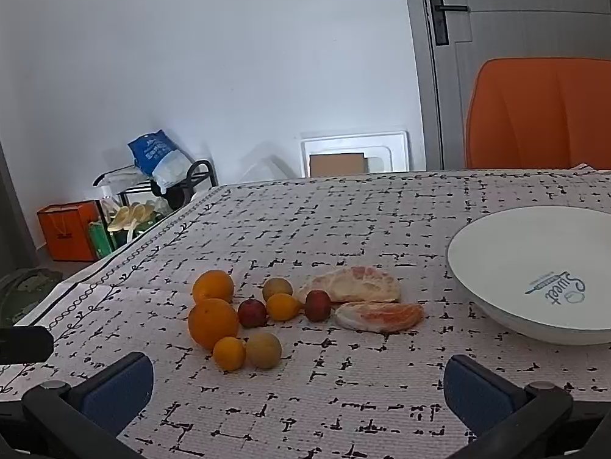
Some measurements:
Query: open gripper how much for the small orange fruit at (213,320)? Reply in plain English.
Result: Measured across, the small orange fruit at (213,320) comes to 0.040 metres.
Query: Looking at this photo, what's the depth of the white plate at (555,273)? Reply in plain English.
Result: The white plate at (555,273) lies at roughly 0.355 metres from the camera.
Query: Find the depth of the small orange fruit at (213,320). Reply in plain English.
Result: The distance between the lens and the small orange fruit at (213,320) is 0.346 metres.
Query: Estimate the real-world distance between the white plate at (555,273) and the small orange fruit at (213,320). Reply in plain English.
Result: As the crow flies, the white plate at (555,273) to the small orange fruit at (213,320) is 0.295 metres.
